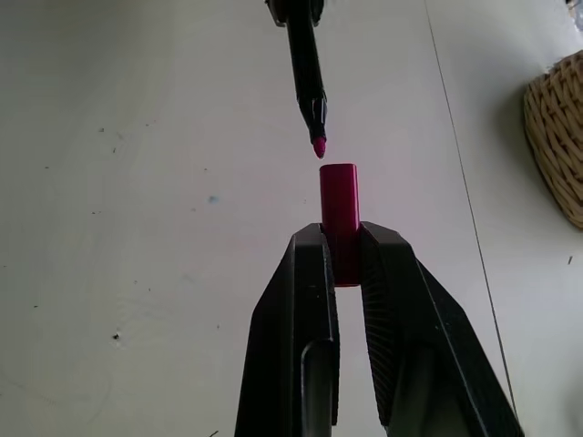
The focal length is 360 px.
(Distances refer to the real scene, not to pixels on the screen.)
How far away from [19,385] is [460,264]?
255mm

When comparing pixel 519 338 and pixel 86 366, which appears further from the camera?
pixel 519 338

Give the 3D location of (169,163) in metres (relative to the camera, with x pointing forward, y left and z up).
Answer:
(0.172, 0.057, 0.026)

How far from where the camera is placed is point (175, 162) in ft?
0.568

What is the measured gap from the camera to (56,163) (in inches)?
5.75

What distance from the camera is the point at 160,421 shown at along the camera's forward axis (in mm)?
136

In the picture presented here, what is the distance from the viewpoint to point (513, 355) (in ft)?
0.824

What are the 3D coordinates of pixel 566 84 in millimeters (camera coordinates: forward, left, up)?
(342, -268, 130)

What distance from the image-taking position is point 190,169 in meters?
0.176

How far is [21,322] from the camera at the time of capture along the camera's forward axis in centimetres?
12.4

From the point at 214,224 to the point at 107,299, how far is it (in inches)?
2.23

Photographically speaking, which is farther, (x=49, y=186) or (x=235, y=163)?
(x=235, y=163)

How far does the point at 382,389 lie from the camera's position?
7.1 centimetres

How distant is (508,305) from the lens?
10.54 inches

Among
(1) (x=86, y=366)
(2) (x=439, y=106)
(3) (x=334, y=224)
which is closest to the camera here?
(3) (x=334, y=224)

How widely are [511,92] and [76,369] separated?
1.505 feet

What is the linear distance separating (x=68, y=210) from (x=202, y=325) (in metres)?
0.072
